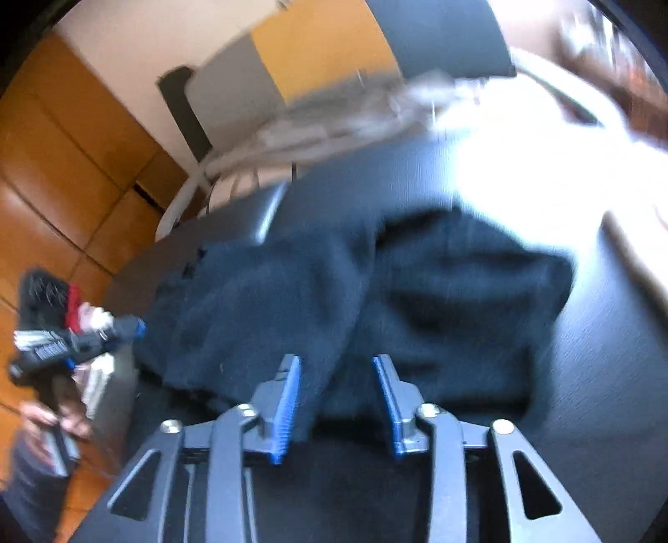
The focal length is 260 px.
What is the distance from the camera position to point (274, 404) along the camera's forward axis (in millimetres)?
78

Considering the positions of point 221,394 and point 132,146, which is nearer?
point 221,394

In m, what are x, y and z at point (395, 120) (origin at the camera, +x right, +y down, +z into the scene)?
(0.131, -0.351, 0.435)

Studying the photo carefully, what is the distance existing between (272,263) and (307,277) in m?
0.04

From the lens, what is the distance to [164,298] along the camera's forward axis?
0.29m

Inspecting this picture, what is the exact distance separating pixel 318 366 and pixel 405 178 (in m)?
0.20

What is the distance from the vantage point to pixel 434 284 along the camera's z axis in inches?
5.72

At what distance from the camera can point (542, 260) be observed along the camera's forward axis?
11.9cm

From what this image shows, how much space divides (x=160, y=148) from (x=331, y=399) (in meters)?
1.55

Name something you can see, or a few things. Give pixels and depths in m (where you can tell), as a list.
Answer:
- dark table (606,355)
- dark garment (418,293): 0.148 m

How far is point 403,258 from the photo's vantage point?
0.17 meters

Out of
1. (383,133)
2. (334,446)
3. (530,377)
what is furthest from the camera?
(383,133)

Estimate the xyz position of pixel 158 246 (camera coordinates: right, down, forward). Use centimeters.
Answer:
(-41.7, -10.8, 51.4)

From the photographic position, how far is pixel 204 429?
2.67 inches

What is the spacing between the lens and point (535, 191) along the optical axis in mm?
158

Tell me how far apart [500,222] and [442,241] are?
0.192 ft

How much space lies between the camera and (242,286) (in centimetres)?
21.0

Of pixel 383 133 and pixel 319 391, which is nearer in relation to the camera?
pixel 319 391
